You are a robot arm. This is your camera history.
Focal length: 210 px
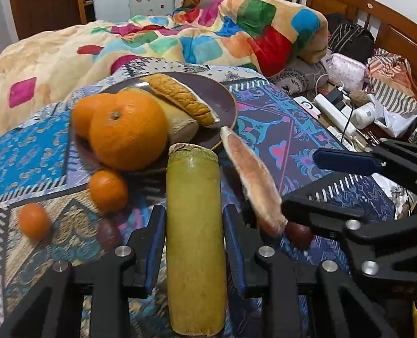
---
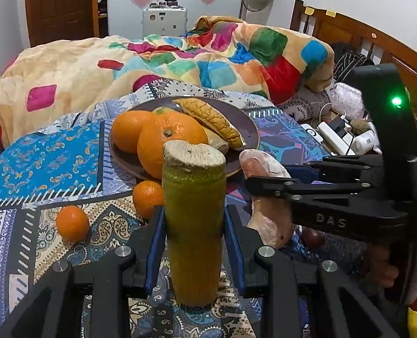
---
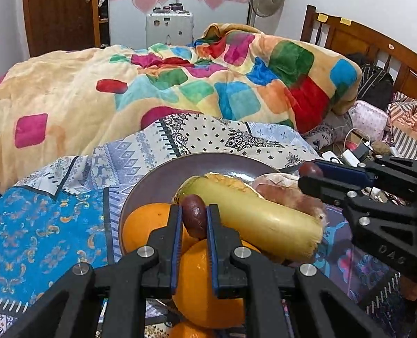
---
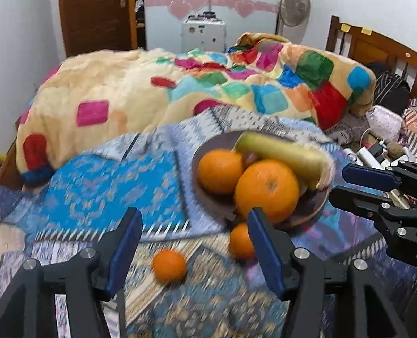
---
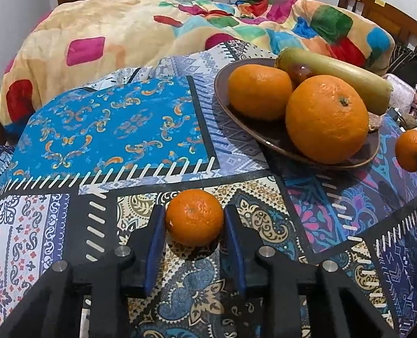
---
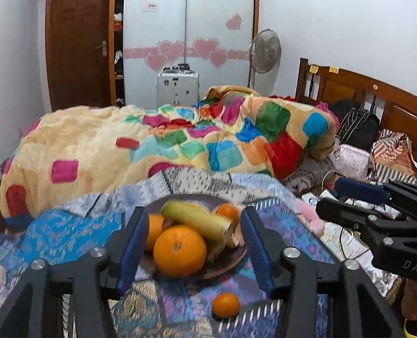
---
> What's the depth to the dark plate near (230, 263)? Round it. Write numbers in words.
twenty-eight centimetres
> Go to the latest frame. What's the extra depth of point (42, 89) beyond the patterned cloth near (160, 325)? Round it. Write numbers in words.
one hundred seventy-three centimetres
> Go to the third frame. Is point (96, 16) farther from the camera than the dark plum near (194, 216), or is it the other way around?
point (96, 16)
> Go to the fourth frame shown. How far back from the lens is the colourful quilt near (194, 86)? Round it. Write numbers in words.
fifty-four centimetres
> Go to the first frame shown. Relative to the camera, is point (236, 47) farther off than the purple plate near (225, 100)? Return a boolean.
true
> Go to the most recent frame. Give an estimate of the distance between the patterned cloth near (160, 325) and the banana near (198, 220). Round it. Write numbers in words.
fifteen centimetres
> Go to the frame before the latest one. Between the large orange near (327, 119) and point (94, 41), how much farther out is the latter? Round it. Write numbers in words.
twenty-five centimetres
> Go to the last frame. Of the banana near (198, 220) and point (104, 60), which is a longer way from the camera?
point (104, 60)
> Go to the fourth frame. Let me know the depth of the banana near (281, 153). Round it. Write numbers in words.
twenty-two centimetres
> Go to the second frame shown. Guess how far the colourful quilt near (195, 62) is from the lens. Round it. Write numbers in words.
fifty-eight centimetres
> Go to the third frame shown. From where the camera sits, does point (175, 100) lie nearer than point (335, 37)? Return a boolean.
true
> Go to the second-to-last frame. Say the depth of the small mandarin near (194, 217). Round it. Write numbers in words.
eleven centimetres
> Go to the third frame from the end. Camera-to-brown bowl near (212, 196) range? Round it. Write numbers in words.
twenty-five centimetres
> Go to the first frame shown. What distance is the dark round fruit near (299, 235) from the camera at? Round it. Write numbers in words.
fifteen centimetres
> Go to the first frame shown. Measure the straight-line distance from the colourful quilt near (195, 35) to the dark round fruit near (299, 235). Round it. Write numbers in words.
sixty-three centimetres
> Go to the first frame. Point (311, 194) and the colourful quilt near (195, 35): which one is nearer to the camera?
point (311, 194)
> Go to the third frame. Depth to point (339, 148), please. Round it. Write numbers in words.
sixty-six centimetres
